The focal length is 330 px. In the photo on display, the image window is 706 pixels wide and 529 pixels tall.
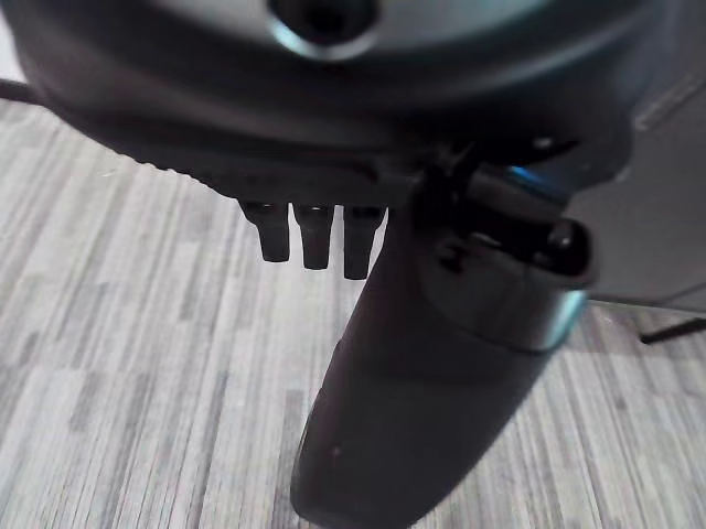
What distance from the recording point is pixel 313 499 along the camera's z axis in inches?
5.29

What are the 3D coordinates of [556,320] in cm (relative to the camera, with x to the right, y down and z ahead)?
(4.3, 1.0, 7.2)

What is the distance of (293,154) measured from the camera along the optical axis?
61mm

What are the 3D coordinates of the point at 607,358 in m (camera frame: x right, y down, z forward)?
(0.677, 0.224, 0.895)

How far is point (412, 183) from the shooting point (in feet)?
0.23

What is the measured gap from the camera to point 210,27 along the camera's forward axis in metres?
0.04

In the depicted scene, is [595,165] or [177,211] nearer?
[595,165]

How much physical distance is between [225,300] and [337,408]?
0.63m

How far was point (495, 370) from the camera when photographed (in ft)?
0.26

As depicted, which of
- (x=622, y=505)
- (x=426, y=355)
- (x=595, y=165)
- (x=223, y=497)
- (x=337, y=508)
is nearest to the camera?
(x=595, y=165)

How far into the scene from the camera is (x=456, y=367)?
8.2 cm

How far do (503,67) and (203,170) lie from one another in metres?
0.06

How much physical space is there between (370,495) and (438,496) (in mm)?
25

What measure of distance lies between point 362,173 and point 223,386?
63.4cm

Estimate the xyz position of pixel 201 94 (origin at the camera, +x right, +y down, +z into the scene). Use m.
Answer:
(-0.023, -0.027, 0.049)

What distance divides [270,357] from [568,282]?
64.2 cm

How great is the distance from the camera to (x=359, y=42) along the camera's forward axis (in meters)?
0.04

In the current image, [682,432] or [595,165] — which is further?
[682,432]

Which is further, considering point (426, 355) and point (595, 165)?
point (426, 355)

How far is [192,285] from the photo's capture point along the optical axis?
68.6 centimetres

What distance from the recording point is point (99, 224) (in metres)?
0.70

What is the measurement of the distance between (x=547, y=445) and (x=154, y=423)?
30.56 inches

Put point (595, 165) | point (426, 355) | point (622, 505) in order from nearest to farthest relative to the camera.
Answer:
point (595, 165), point (426, 355), point (622, 505)
